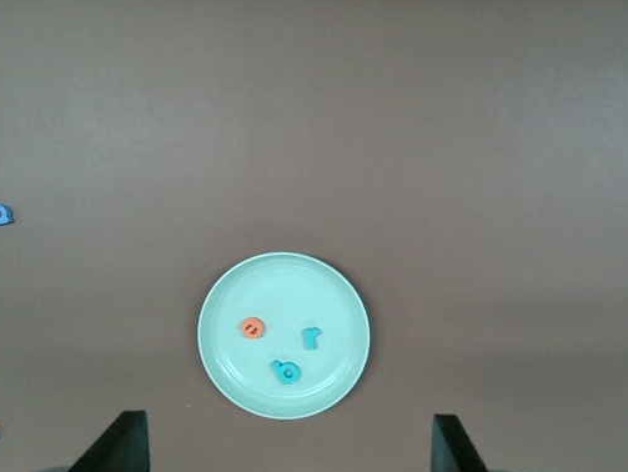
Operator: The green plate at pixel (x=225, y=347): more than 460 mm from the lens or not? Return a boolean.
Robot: true
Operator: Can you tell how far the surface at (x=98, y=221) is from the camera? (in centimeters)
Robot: about 58.1 cm
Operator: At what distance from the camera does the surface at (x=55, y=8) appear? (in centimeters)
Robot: about 56.2 cm
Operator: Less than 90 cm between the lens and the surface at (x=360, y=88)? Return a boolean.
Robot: true
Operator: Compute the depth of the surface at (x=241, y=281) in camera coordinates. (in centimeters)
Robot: about 56.5 cm
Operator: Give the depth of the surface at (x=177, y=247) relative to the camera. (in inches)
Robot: about 22.7 in
